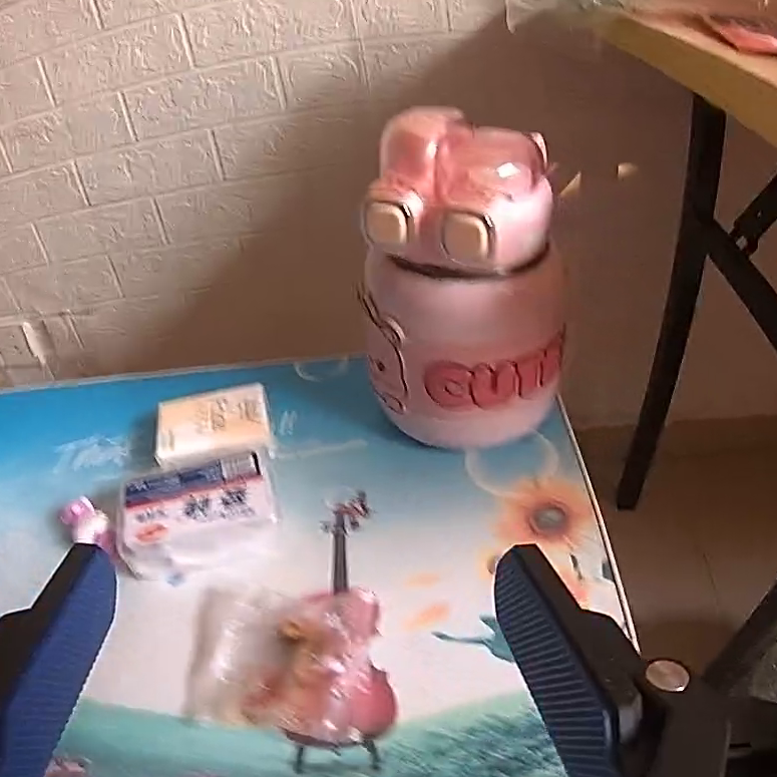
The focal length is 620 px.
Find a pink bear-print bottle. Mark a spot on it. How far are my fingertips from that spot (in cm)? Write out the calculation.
Where the fingertips would meet: pixel (310, 555), depth ≈ 12.9 cm
Pink bear-print bottle: pixel (461, 297), depth ≈ 25.7 cm
Forward = object depth − fingertip depth = 25.7 − 12.9 = 12.8 cm
Right of the fingertips ≈ 6.6 cm
Down from the fingertips ≈ -7.5 cm
Total distance = √(forward² + right² + down²) = √(12.8² + 6.6² + (-7.5)²) = 16.2 cm
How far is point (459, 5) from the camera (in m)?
0.559
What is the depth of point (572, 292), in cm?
76.8
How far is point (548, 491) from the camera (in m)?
0.284
